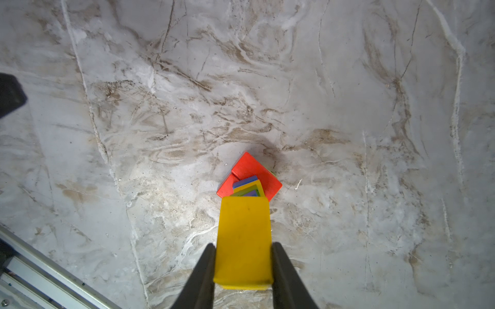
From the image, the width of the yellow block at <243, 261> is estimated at 28 mm.
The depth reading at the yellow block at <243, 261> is 85 mm.
